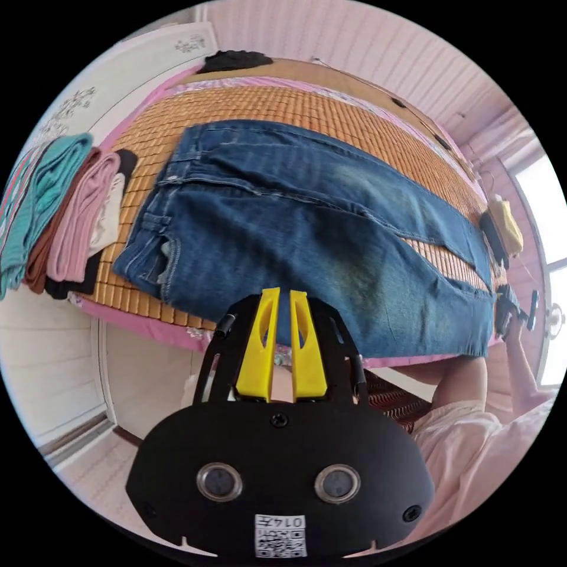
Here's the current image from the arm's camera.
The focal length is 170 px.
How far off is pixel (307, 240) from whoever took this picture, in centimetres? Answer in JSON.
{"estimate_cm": 20.9}
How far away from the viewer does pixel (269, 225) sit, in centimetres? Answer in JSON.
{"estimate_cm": 20.4}
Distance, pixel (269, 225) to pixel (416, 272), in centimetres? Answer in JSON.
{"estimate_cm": 26.2}
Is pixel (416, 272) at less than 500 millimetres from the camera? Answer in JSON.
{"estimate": true}
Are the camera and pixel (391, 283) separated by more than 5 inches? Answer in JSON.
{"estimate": true}
